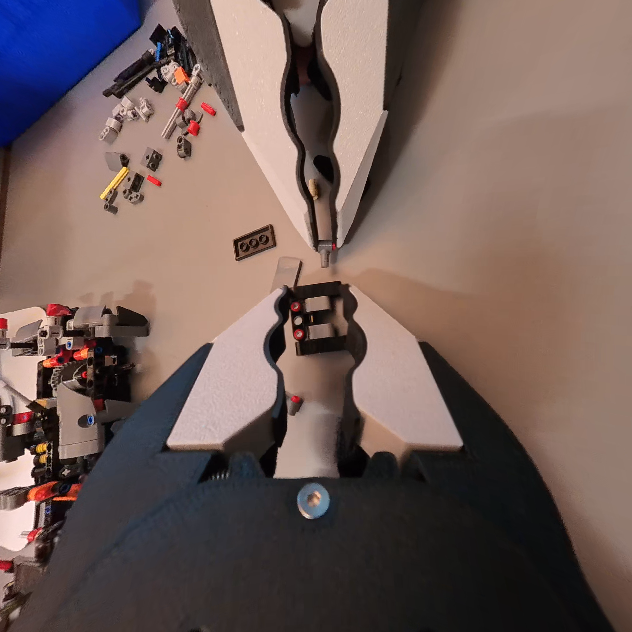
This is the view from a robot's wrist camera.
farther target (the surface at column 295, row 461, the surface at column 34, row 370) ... the surface at column 34, row 370
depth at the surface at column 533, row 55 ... 5 inches
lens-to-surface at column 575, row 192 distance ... 5 inches
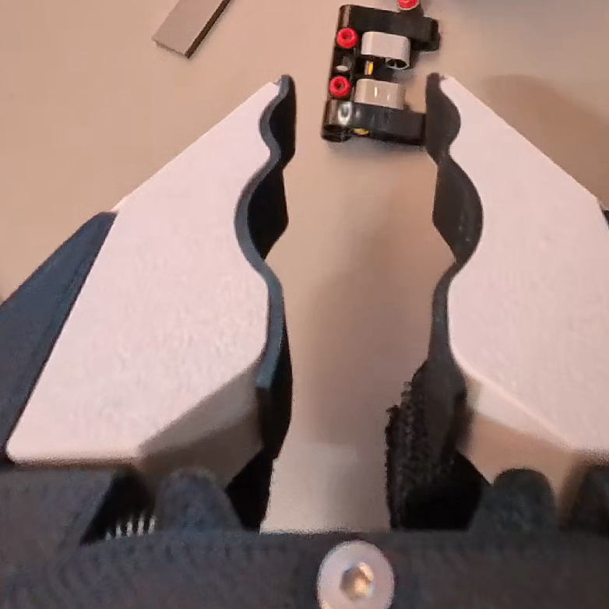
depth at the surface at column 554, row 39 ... 7 inches
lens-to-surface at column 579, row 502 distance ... 3 inches
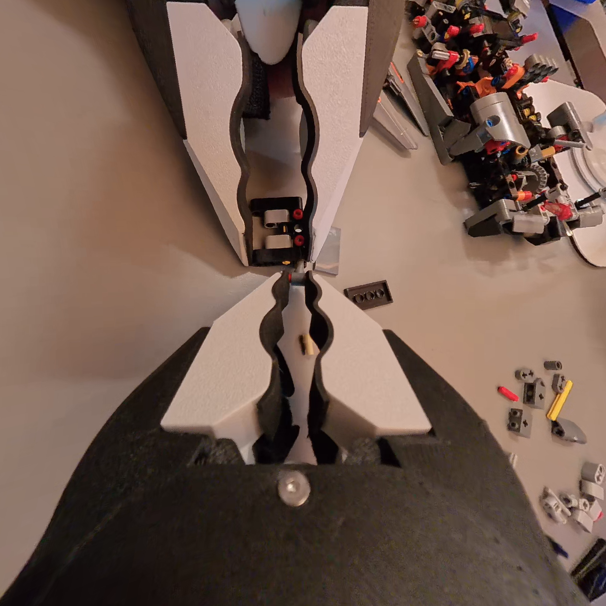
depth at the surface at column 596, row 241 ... 11 inches
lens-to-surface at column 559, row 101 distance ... 12 inches
